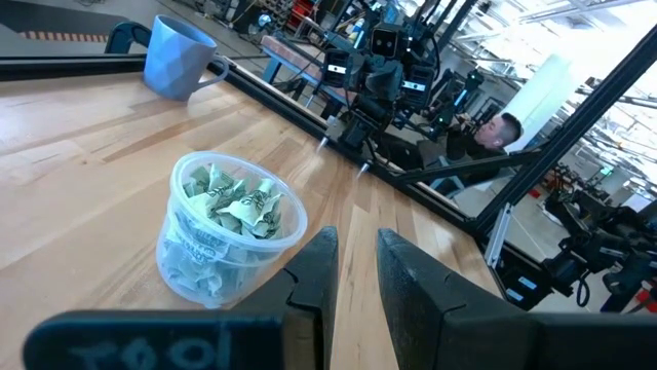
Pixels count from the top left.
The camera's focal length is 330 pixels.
1. is the camera less than 84 cm away from the point at (479, 269)
Yes
2. what is distance of the packets seen at (238, 200) to the camera
Answer in cm. Number only.
24.2
3. From the camera's viewpoint, is the point at (33, 191) closer in than the point at (505, 71)?
Yes
